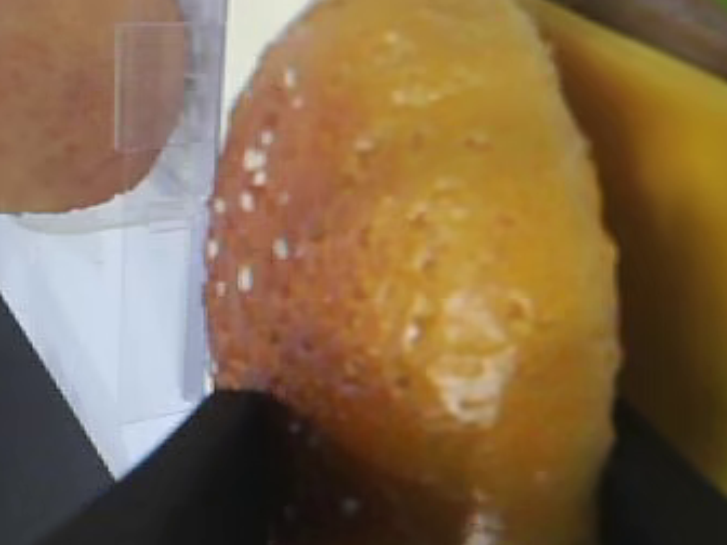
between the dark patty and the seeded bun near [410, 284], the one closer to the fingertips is the seeded bun.
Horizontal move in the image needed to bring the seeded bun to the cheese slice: right.
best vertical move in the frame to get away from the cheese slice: down
